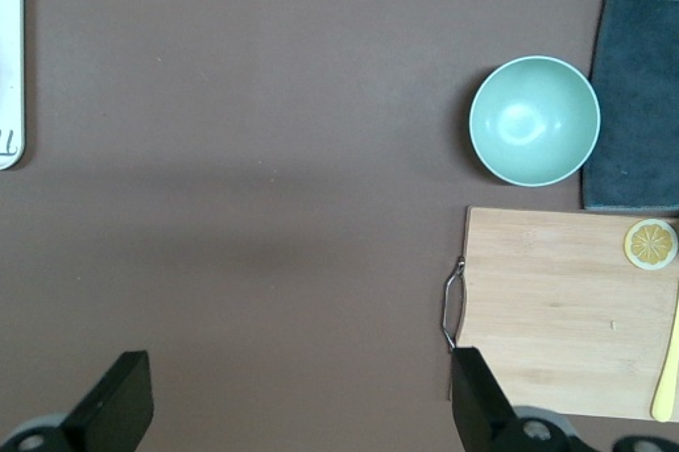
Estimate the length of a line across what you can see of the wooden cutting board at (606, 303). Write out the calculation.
True size ~ 23.8 cm
Edges: (596, 416), (614, 215)
Apparent size = sqrt((614 - 596)**2 + (416 - 215)**2) = 202 px
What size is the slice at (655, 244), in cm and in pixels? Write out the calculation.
True size ~ 6.0 cm
Edges: (624, 244), (678, 244)
Apparent size = 678 - 624 = 54 px
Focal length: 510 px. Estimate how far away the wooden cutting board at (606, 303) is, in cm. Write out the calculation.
Distance from the camera = focal length * true size / apparent size = 510 * 23.8 / 202 = 60.1 cm
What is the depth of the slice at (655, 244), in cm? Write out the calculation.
Distance from the camera = focal length * true size / apparent size = 510 * 6.0 / 54 = 56.7 cm
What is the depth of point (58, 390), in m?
0.618
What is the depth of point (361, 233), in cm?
58.9
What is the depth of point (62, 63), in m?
0.580
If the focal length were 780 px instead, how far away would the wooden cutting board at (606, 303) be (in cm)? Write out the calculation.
Distance from the camera = focal length * true size / apparent size = 780 * 23.8 / 202 = 91.9 cm
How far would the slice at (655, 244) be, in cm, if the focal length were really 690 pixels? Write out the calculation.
Distance from the camera = focal length * true size / apparent size = 690 * 6.0 / 54 = 76.7 cm
